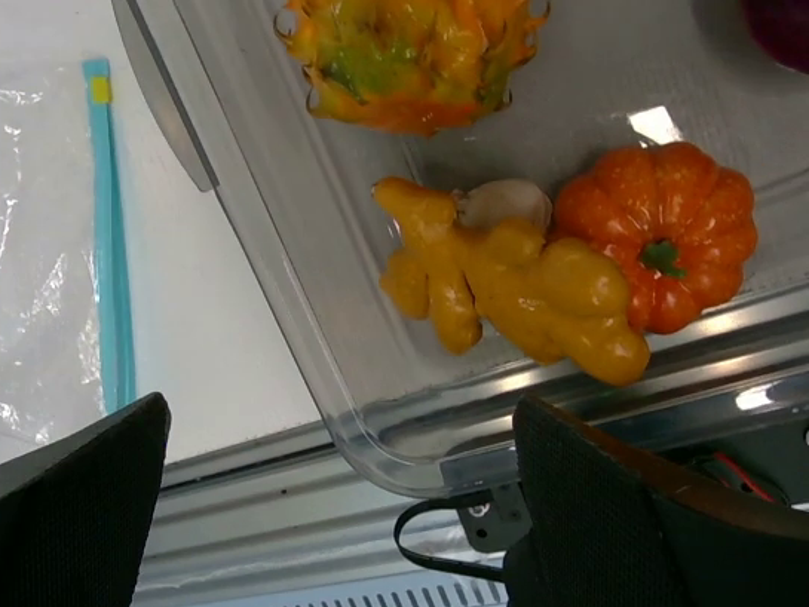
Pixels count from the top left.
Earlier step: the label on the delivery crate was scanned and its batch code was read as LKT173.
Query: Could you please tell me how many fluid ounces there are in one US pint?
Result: 16 fluid ounces
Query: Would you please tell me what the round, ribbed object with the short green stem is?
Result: A small orange pumpkin
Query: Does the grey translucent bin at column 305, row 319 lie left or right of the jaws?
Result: I'd say left.
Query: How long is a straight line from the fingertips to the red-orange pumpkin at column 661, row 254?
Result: About 16.2 centimetres.
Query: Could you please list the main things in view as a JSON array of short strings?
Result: ["clear plastic bin", "orange pumpkin", "yellow-brown ginger root", "spiky yellow-orange fruit", "whitish rounded item", "dark purple round item", "clear plastic bag with a teal strip", "black gripper fingers"]
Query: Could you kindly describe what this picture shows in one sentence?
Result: A gripper's black fingers are seen above a clear plastic bin holding a pumpkin, a ginger root, a spiky yellow-orange fruit and other items, with a clear plastic bag lying on the white surface beside it.
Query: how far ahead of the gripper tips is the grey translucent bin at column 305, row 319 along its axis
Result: 9.8 centimetres more.
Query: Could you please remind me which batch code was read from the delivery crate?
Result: LKT173
